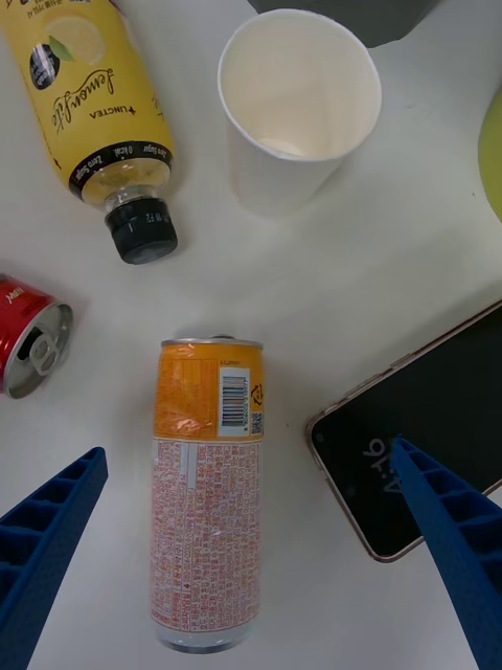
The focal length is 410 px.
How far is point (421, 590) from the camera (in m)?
0.23
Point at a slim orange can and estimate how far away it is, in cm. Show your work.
Location: (206, 491)
Endpoints: (152, 493), (260, 495)
Span in the image = √((260 - 152)² + (495 - 493)²) = 108 px
Physical span ≈ 4.9 cm
Depth = focal length × physical span / span in the image = 410 × 4.9 / 108 = 18.6 cm
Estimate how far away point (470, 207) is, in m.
0.27
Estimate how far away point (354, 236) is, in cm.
25.6
